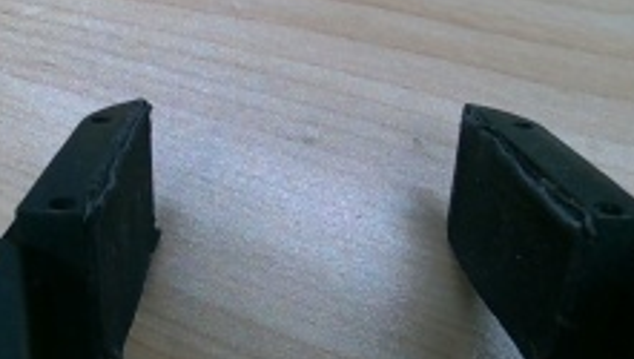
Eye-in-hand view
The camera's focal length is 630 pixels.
Operator: What's the distance from my viewpoint to the point at (603, 33)? (in meters) Number only.
Robot: 0.136
Operator: What's the range from the camera to the point at (207, 291)? (in meters) Number only.
Robot: 0.104
Operator: Range to the point at (537, 21)? (in meters) Number only.
Robot: 0.135
Operator: Distance of the point at (187, 325) from camera < 0.052 m?
Robot: No.
Operator: Depth of the point at (569, 285) from the viewer? (in meters) Number only.
Robot: 0.073
Operator: What's the 3D distance the point at (187, 325) to the point at (572, 291)? (in meters) Number only.
Robot: 0.057
